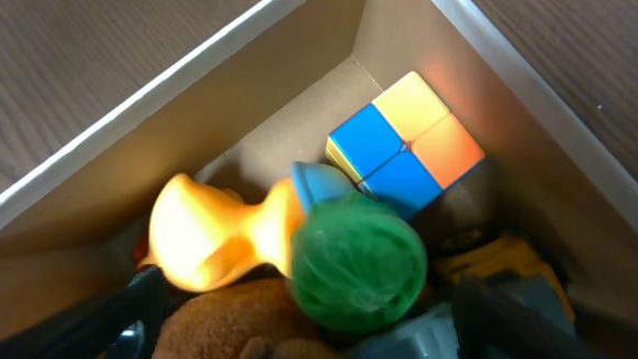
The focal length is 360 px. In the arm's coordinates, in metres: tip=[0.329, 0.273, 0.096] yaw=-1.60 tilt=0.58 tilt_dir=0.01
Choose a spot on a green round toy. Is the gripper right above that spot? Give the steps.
Green round toy: pixel (359, 255)
Spot straight below the gripper: (306, 280)
Gap right in the picture ≈ 0.018 m
Gap up in the picture ≈ 0.010 m
Picture right, in the arm's axes = (cos(yaw), sin(yaw)) = (cos(-1.60), sin(-1.60)) = (-0.029, -1.000)
Picture up, in the arm's axes = (-sin(yaw), cos(yaw)) = (1.000, -0.029)
Move = gap right × picture right + gap up × picture up = 0.018 × (-0.029, -1.000) + 0.010 × (1.000, -0.029) = (0.009, -0.018) m
Target = tip + move = (0.329, 0.273) + (0.009, -0.018) = (0.338, 0.255) m
Length of the move = √(0.009² + (-0.018)²) = 0.02012 m
Lined up (within 0.02 m)? 0.02012 ≥ 0.02, so no
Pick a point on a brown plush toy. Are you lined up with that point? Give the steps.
Brown plush toy: pixel (240, 326)
Spot straight below the gripper: (306, 280)
Gap right in the picture ≈ -0.024 m
Gap up in the picture ≈ -0.018 m
Picture right, in the arm's axes = (cos(yaw), sin(yaw)) = (cos(-1.60), sin(-1.60)) = (-0.029, -1.000)
Picture up, in the arm's axes = (-sin(yaw), cos(yaw)) = (1.000, -0.029)
Move = gap right × picture right + gap up × picture up = -0.024 × (-0.029, -1.000) + (-0.018) × (1.000, -0.029) = (-0.017, 0.025) m
Target = tip + move = (0.329, 0.273) + (-0.017, 0.025) = (0.312, 0.298) m
Length of the move = √((-0.017)² + 0.025²) = 0.030 m
Lined up (within 0.02 m)? 0.030 ≥ 0.02, so no
